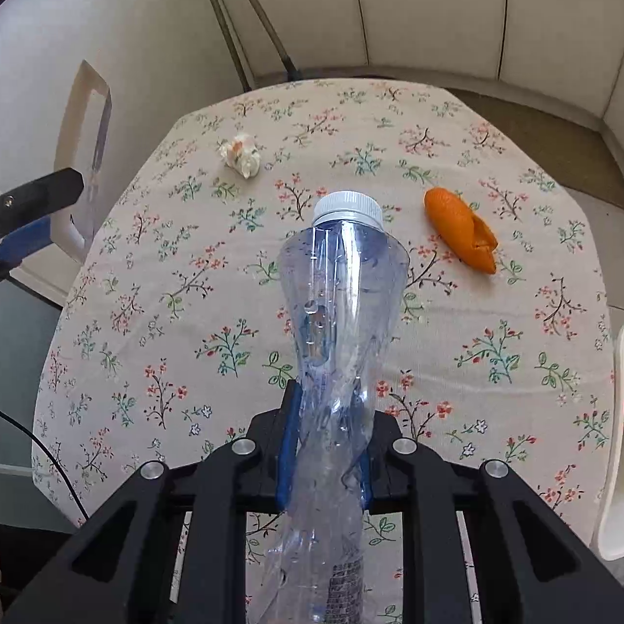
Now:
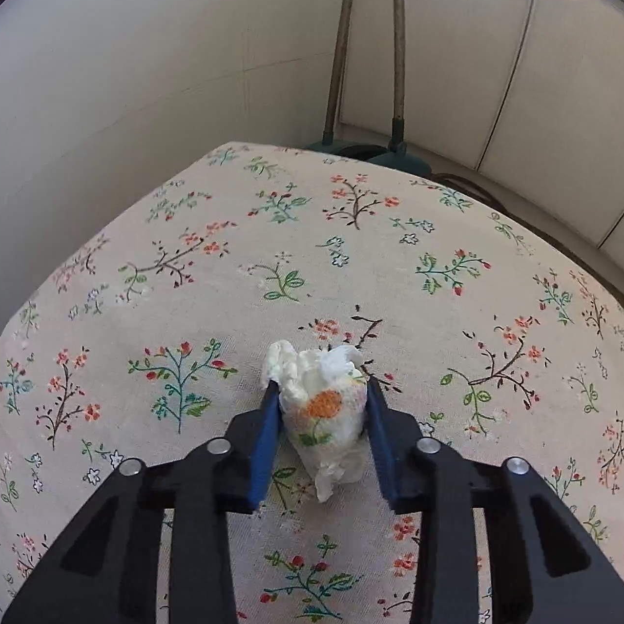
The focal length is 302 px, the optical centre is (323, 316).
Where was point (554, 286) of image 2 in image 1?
[350, 92]
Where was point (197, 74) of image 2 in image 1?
[141, 92]
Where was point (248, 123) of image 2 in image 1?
[187, 106]
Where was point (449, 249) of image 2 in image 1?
[285, 104]
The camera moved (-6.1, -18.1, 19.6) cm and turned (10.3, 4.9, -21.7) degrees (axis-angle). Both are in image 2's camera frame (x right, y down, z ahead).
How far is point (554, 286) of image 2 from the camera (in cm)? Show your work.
In image 1: (350, 92)
Lens distortion: too large to triangulate
Depth ≈ 16.4 cm
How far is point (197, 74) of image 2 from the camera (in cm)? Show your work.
In image 1: (141, 92)
Lens distortion: too large to triangulate
Depth ≈ 29.6 cm
